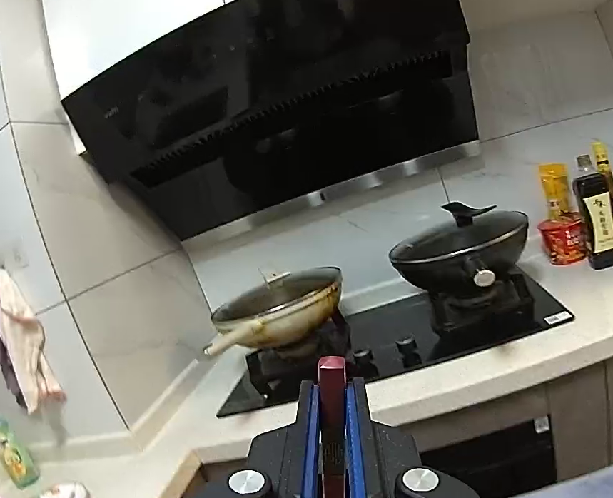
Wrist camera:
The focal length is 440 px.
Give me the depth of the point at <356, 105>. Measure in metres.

around 1.029 metres

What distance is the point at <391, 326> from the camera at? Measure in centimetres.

around 104.4 centimetres

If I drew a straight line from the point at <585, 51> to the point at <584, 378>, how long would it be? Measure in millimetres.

around 975 millimetres

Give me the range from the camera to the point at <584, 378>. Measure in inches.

around 25.1 inches

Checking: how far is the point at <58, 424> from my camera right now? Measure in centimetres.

around 87.0 centimetres

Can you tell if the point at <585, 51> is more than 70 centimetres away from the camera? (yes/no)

yes

